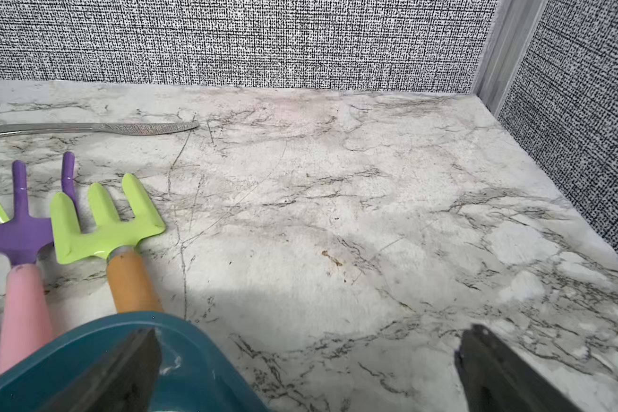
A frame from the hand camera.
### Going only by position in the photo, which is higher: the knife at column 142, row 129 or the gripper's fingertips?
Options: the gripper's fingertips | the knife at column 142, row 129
the knife at column 142, row 129

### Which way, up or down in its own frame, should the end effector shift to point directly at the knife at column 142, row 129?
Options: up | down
down

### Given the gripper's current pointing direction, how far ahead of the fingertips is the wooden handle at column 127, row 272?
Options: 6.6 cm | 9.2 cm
9.2 cm

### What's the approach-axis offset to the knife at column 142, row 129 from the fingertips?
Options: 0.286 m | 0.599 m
0.286 m

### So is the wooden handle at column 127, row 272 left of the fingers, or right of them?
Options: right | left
left

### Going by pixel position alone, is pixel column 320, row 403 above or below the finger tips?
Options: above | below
below

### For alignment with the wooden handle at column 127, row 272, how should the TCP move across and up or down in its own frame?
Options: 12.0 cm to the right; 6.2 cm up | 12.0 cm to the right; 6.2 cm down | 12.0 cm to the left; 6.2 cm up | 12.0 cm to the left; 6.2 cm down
12.0 cm to the left; 6.2 cm down

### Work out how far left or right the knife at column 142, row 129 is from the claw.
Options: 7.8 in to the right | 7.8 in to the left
7.8 in to the left

